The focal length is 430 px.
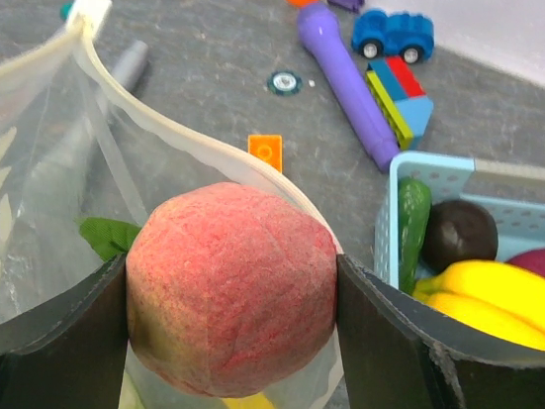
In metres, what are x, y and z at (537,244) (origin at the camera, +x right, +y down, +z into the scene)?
(0.240, 0.036, 0.404)

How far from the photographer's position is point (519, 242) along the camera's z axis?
15.90 inches

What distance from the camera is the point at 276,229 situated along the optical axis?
0.126 meters

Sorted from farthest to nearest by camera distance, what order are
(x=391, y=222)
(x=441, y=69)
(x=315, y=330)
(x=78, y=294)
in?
(x=441, y=69)
(x=391, y=222)
(x=315, y=330)
(x=78, y=294)

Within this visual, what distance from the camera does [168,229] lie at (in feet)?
0.404

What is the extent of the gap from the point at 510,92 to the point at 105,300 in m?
0.545

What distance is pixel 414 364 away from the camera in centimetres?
7.8

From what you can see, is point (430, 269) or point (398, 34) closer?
point (430, 269)

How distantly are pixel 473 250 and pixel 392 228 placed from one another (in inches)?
3.22

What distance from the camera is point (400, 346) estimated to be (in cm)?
8.4

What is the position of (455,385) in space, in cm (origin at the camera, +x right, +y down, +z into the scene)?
(2.7, 2.6, 6.4)

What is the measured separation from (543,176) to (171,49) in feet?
1.373

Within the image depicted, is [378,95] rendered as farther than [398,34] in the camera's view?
No

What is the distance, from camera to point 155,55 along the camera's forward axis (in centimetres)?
51.9

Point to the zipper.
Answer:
(199, 149)

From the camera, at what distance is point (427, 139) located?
47.0 cm

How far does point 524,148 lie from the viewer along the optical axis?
1.552 ft
